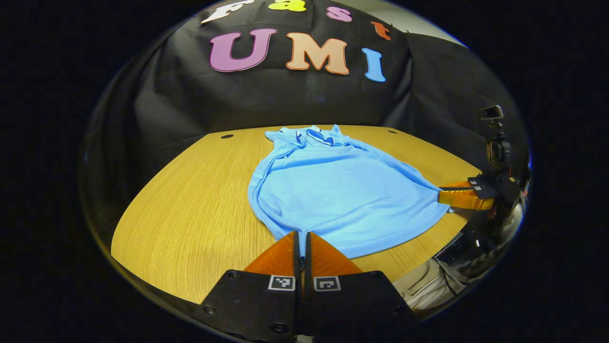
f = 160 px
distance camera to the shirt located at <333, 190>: 0.235m
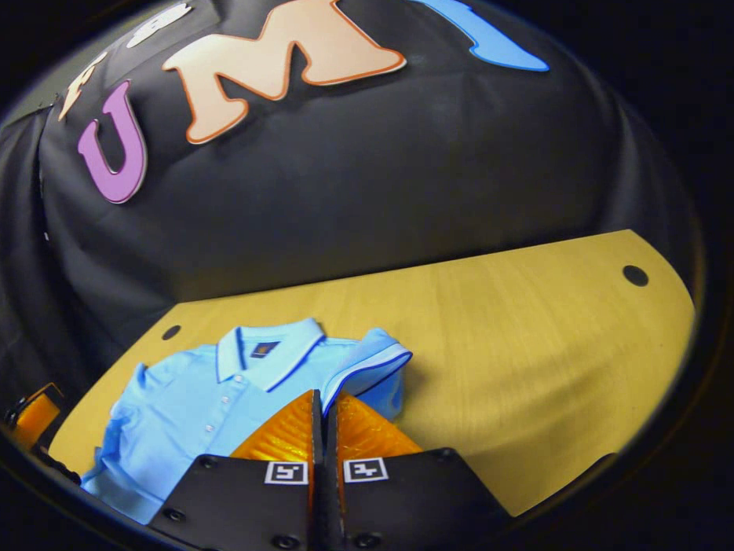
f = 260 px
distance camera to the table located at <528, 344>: 0.218m
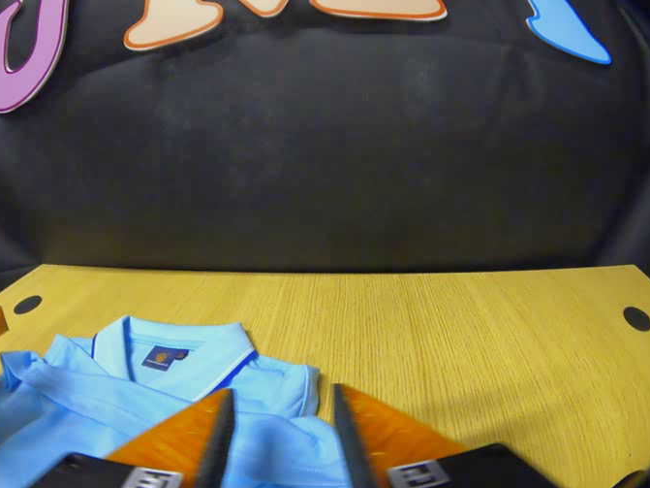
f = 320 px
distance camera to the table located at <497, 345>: 0.257m
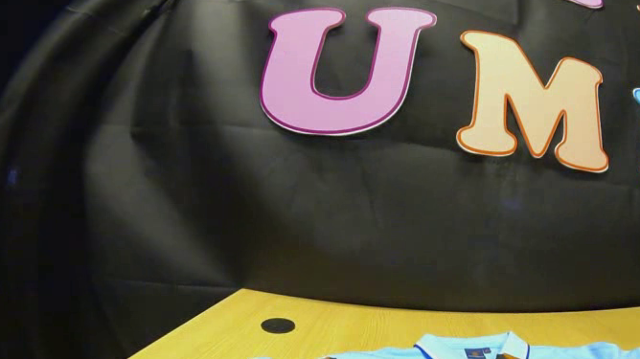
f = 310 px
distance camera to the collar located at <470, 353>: 0.309m
